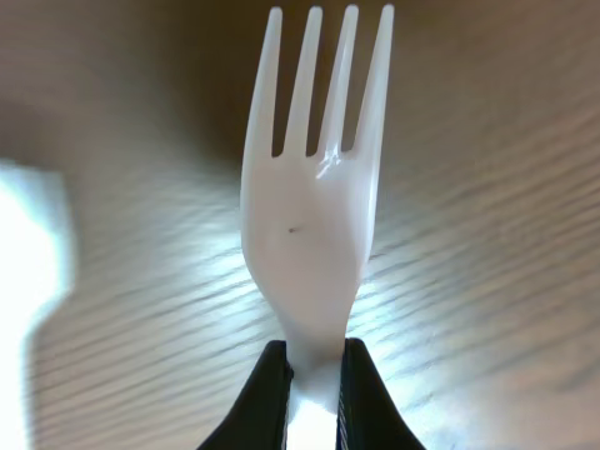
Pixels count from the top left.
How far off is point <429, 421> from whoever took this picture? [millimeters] I'd say 148 millimeters.
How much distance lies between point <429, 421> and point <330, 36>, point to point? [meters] Around 0.135 meters, point to point.
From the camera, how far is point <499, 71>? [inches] It's about 3.7 inches away.
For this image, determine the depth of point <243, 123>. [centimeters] Its depth is about 9.8 centimeters.
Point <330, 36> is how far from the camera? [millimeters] 88 millimeters or so.
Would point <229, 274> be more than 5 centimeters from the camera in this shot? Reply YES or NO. YES.
